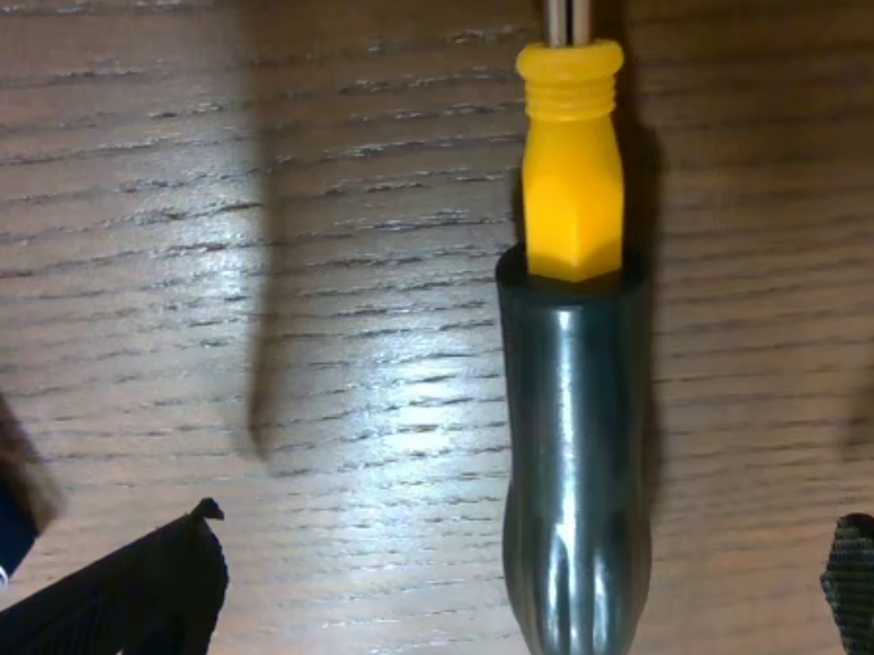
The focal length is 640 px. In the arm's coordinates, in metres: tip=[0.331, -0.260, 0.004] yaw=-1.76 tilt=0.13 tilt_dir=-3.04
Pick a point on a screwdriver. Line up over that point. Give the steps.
Screwdriver: pixel (572, 435)
Where the gripper would land: (517, 566)
Offset right in the picture: about 0.007 m
Offset up in the picture: about 0.027 m
Picture right, in the arm's axes = (cos(yaw), sin(yaw)) = (cos(-1.76), sin(-1.76)) = (-0.188, -0.982)
Picture up, in the arm's axes = (-sin(yaw), cos(yaw)) = (0.982, -0.188)
Move = offset right * picture right + offset up * picture up = 0.007 * (-0.188, -0.982) + 0.027 * (0.982, -0.188) = (0.025, -0.012) m
Goal = tip + move = (0.331, -0.260) + (0.025, -0.012) = (0.356, -0.272) m
Length of the move = sqrt(0.025^2 + (-0.012)^2) = 0.028 m
Lined up to begin with (within 0.02 m)? 0.028 >= 0.02, so no
